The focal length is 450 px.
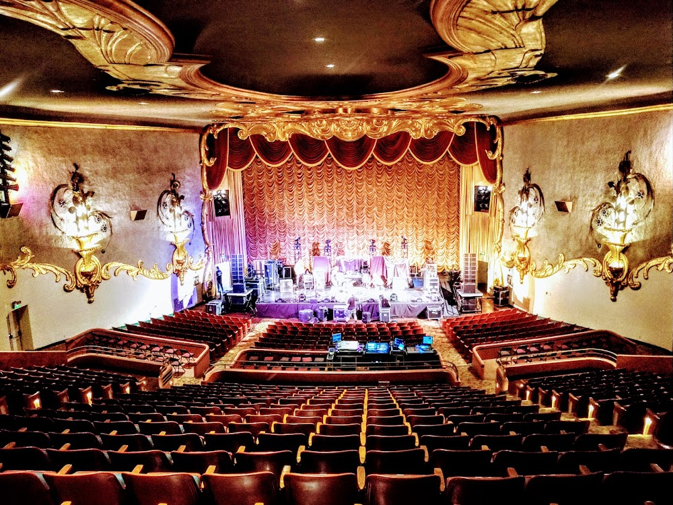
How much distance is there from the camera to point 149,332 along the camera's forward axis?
13703mm

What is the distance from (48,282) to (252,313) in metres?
7.05

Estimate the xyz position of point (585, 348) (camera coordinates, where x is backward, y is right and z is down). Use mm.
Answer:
(-12008, 6691, 2574)

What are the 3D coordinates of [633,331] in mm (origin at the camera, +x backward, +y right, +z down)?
(-12766, 8477, 2256)

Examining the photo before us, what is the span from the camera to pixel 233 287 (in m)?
18.5

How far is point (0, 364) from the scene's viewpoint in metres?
11.1

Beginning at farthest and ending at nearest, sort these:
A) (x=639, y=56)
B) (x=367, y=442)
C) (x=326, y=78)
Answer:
(x=326, y=78), (x=639, y=56), (x=367, y=442)

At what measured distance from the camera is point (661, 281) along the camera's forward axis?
1203 cm

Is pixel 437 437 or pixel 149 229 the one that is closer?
pixel 437 437

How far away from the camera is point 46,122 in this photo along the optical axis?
40.6 ft

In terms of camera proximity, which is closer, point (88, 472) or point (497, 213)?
point (88, 472)

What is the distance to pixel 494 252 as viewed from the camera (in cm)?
1808

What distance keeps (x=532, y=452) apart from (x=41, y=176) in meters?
13.8

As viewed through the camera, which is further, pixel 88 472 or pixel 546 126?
pixel 546 126

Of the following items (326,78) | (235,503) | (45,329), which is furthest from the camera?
(45,329)

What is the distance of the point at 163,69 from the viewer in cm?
736

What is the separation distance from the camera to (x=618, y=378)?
8945mm

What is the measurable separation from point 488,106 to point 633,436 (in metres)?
9.56

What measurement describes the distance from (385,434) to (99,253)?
12512mm

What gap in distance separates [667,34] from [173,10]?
19.8ft

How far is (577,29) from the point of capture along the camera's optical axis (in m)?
5.55

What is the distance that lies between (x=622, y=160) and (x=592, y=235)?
233 cm

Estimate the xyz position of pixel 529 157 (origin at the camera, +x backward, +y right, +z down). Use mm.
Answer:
(-15211, 6555, -3237)
